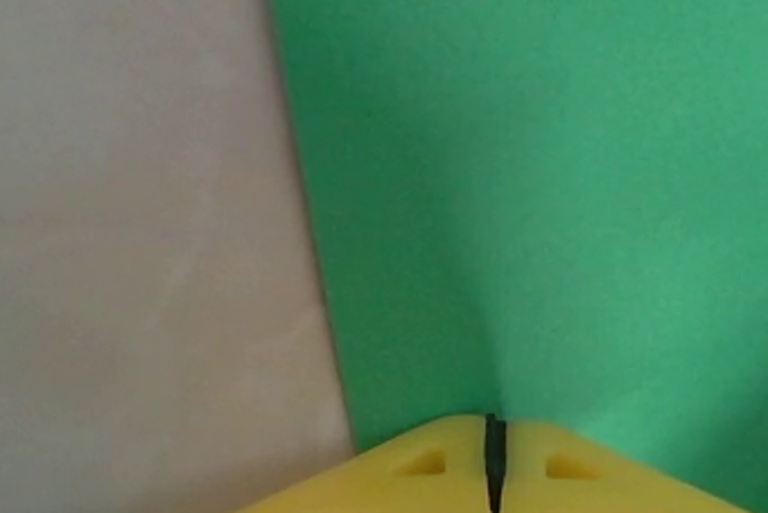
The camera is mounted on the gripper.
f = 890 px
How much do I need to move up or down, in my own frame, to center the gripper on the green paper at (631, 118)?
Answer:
33 mm up
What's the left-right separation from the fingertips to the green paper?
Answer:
14 mm right
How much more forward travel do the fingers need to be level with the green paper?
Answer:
about 16 mm
